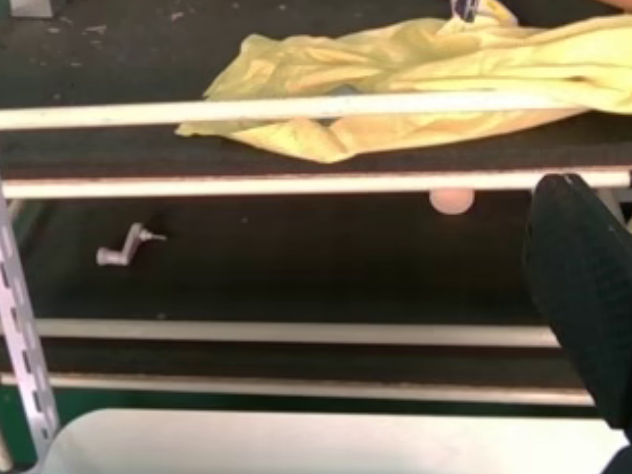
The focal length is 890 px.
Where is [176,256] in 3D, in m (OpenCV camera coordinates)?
(-0.258, 0.035, 1.625)

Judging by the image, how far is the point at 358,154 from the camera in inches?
48.12

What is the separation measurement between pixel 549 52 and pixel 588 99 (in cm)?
9.5

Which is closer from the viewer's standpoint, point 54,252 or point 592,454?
point 592,454

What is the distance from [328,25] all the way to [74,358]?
31.91 inches

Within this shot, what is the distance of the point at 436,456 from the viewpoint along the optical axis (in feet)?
2.642

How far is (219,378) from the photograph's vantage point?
1.470 m

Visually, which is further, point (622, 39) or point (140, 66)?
point (140, 66)

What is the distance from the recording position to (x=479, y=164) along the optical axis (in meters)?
1.195

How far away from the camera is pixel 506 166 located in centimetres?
119.1

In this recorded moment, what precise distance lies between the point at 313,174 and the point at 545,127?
0.325 m

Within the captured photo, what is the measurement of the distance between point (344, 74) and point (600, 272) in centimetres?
131.4

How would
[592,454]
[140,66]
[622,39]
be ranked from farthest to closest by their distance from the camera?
[140,66], [622,39], [592,454]

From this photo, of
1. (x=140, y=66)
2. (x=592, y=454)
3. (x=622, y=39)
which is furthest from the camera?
(x=140, y=66)

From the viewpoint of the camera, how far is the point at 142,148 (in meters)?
1.263

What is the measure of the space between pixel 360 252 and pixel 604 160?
1.839 feet

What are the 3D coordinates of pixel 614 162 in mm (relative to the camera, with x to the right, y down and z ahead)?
(379, -100, 1207)

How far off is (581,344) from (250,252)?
1.507 metres

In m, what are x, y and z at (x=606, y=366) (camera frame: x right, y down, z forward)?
(0.042, 0.019, 0.140)

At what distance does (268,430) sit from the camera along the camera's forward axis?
2.665 feet

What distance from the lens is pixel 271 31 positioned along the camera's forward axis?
177.4 cm

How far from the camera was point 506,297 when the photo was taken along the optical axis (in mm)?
1589
